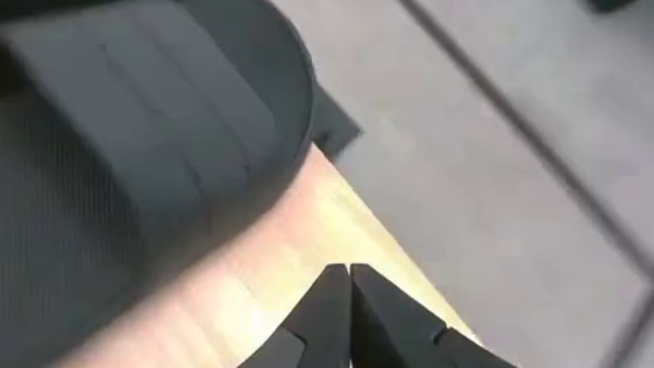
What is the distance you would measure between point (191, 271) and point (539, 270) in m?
1.553

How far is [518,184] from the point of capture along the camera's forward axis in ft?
5.499

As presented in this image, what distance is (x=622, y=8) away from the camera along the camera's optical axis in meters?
2.378

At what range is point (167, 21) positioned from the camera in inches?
7.39

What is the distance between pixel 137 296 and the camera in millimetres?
168

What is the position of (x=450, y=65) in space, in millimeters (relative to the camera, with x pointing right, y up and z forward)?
(439, 423, 1800)

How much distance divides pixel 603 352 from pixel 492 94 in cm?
91.8

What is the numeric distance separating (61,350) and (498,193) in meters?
1.608

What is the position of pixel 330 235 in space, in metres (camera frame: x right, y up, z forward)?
(0.001, -0.024, 0.226)

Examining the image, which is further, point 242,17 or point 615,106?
point 615,106

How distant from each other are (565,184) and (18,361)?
186.1 centimetres

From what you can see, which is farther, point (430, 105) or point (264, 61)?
point (430, 105)

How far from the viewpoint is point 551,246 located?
1.615 m

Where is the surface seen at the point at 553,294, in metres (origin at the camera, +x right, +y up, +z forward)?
(0.693, -0.341, 1.534)

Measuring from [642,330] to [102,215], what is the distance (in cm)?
186.0

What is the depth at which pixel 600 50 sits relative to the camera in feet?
7.144

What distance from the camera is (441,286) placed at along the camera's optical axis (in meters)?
1.394

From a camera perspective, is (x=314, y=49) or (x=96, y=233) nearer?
(x=96, y=233)

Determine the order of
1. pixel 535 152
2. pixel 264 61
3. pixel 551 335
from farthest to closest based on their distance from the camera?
pixel 535 152 > pixel 551 335 > pixel 264 61

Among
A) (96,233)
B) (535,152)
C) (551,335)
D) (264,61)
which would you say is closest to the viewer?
(96,233)

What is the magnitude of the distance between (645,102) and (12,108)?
2.465 meters

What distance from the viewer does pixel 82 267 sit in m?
0.160

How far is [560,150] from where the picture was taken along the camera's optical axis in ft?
5.973
